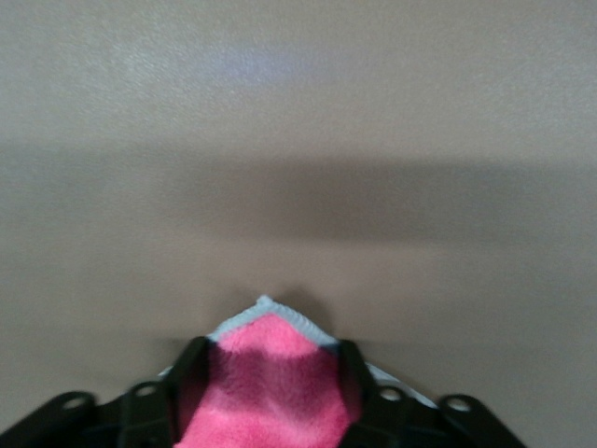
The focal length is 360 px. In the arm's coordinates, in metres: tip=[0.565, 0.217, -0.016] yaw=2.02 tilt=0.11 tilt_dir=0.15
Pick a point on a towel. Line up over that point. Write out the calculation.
Towel: pixel (270, 373)
Spot straight below the gripper: (277, 356)
Gap right in the image ≈ 0.001 m
Gap up in the image ≈ 0.009 m (as if seen from straight overhead; perspective puts the point's pixel below the landing spot)
Image right, in the arm's axes = (cos(yaw), sin(yaw)) = (cos(2.02), sin(2.02)) = (-0.434, 0.901)
Image up, in the arm's axes = (-sin(yaw), cos(yaw)) = (-0.901, -0.434)
Move = gap right * image right + gap up * image up = 0.001 * (-0.434, 0.901) + 0.009 * (-0.901, -0.434) = (-0.009, -0.003) m
Target = tip + move = (0.565, 0.217) + (-0.009, -0.003) = (0.556, 0.214) m
Distance to move = sqrt((-0.009)^2 + (-0.003)^2) = 0.009 m
Lined up before the move (within 0.02 m)? 0.009 < 0.02, so yes
